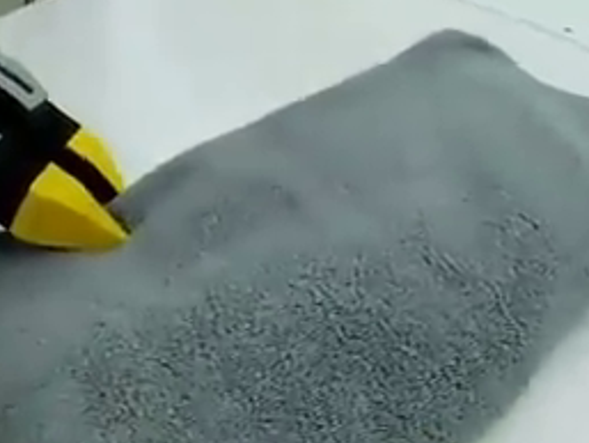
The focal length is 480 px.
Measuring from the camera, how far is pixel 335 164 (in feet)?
0.683

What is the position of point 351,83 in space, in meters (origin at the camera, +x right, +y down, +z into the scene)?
(0.032, -0.077, 0.261)

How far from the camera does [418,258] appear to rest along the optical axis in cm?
16.3

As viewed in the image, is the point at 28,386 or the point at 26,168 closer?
the point at 28,386

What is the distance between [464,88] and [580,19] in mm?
356

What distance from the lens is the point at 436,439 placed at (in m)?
0.123

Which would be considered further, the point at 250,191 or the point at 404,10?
the point at 404,10

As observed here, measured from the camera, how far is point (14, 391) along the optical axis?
0.442 ft

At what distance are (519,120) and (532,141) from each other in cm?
1.8

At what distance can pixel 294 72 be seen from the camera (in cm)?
33.7

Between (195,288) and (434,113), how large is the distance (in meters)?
0.146

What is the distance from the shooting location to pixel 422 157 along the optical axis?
0.206 metres

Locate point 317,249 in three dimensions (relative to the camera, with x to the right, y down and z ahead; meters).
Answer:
(0.008, 0.010, 0.170)

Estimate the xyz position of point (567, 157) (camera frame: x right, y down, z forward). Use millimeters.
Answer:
(123, -32, 195)

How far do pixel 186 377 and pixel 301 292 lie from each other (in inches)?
1.80

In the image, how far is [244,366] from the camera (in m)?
0.139

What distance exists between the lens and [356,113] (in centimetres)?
23.8

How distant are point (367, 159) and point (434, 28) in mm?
261

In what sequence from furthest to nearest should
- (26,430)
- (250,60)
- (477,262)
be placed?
(250,60)
(477,262)
(26,430)

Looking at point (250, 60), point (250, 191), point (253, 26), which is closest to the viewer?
point (250, 191)

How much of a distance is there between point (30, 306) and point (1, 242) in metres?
0.049

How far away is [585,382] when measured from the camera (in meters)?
0.145

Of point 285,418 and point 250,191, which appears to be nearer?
point 285,418
